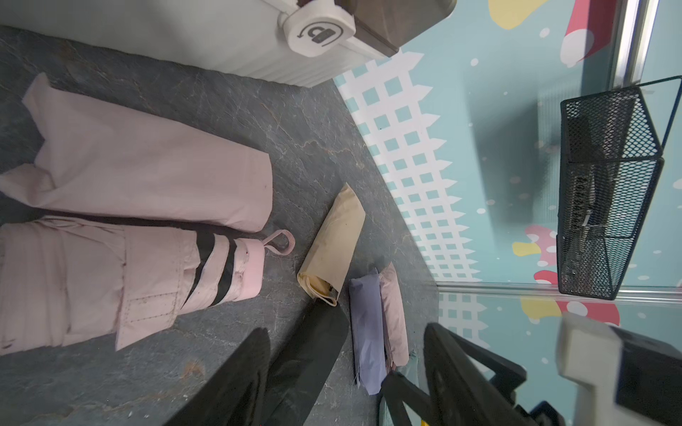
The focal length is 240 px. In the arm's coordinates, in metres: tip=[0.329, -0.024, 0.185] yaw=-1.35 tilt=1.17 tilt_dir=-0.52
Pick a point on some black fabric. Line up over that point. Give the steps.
Black fabric: pixel (302, 366)
Where the gripper would land: (180, 316)
Error right in the image ≈ 0.133 m
Error up in the image ≈ -0.061 m
Image right, in the arm's axes = (cos(yaw), sin(yaw)) = (cos(-1.35), sin(-1.35)) = (0.219, -0.976)
Image up, in the arm's axes = (-sin(yaw), cos(yaw)) = (0.976, 0.219)
Move = error right · image right + error up · image up = 0.133 · (0.219, -0.976) + (-0.061) · (0.976, 0.219) = (-0.030, -0.143) m
New position = tip + move = (0.329, -0.024) + (-0.030, -0.143) = (0.299, -0.167) m
Length of the move = √((-0.030)² + (-0.143)²) = 0.146 m
Already lined up (within 0.02 m)? 0.146 ≥ 0.02, so no
